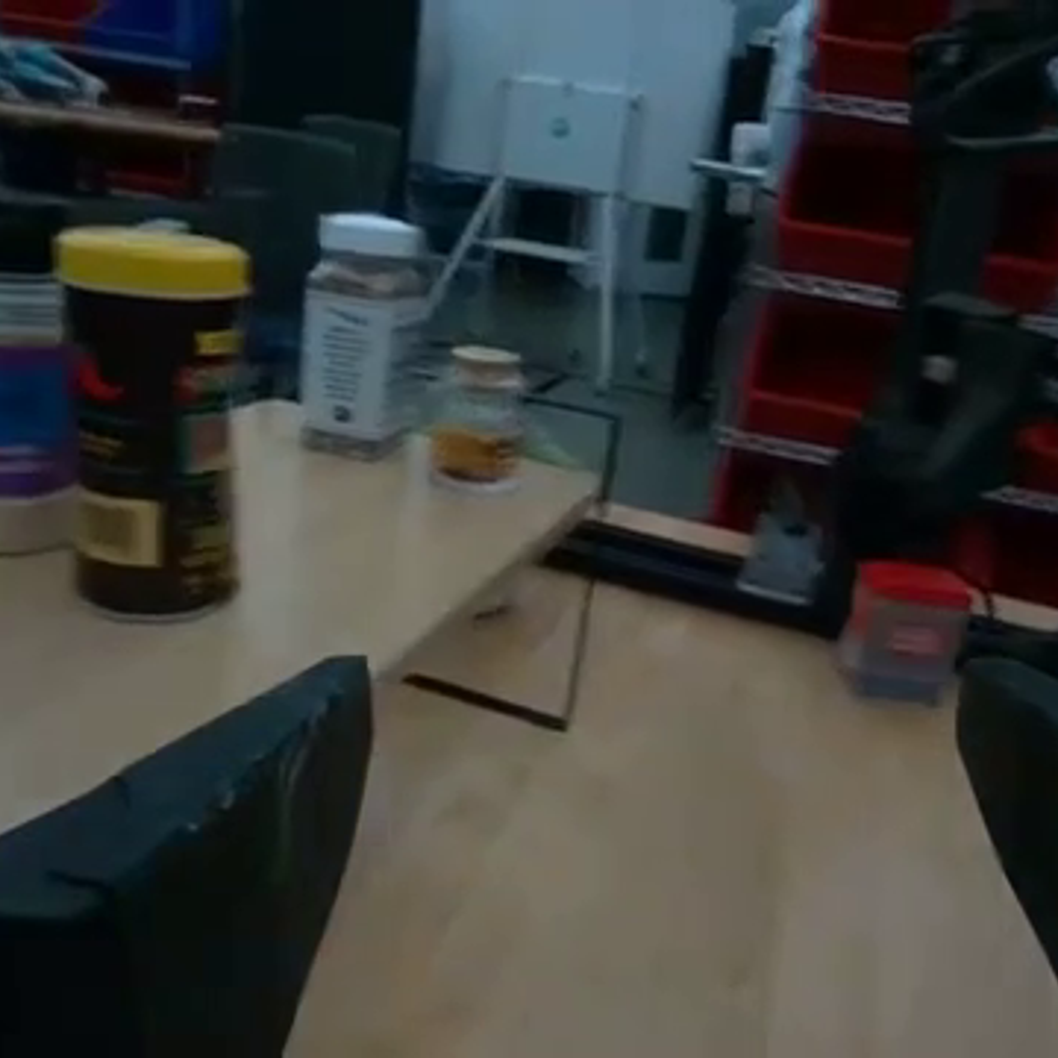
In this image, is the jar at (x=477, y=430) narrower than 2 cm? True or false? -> False.
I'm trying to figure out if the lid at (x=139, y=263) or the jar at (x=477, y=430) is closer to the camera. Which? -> The lid is the nearer one.
